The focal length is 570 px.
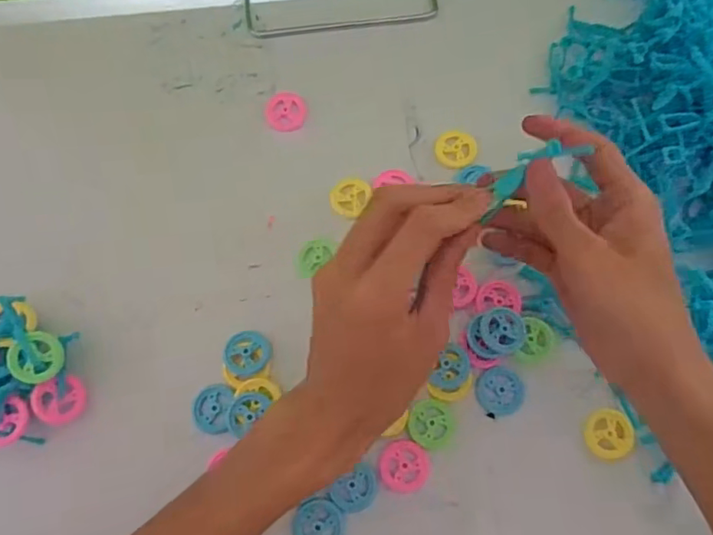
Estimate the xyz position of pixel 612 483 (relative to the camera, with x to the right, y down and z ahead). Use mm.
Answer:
(155, 131, 343)

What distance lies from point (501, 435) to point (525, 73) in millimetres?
278

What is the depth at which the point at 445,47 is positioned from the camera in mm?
455

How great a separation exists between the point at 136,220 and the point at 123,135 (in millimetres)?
63

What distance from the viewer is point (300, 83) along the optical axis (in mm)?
433

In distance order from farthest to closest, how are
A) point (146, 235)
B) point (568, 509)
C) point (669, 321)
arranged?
point (146, 235)
point (568, 509)
point (669, 321)

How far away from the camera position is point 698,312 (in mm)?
347

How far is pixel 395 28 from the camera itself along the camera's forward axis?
1.467 ft

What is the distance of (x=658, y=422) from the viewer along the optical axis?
28.0 cm

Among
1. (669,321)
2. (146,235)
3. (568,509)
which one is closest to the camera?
(669,321)

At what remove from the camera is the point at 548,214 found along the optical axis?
269 mm

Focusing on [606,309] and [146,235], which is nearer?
[606,309]

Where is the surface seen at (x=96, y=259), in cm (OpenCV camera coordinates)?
(-18.8, -0.6, 40.9)

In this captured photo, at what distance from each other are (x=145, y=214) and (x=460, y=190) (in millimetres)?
256

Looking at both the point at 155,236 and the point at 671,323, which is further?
the point at 155,236

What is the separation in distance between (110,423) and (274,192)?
20.4 cm

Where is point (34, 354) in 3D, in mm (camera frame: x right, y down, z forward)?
(-191, 51, 335)

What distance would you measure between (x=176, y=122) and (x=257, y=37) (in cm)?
9.0

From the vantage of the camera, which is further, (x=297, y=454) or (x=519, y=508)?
(x=519, y=508)

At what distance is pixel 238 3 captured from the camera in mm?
450

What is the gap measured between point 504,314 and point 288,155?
204 mm

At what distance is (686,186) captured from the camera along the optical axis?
383 mm

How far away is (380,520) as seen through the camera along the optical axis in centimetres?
33.9
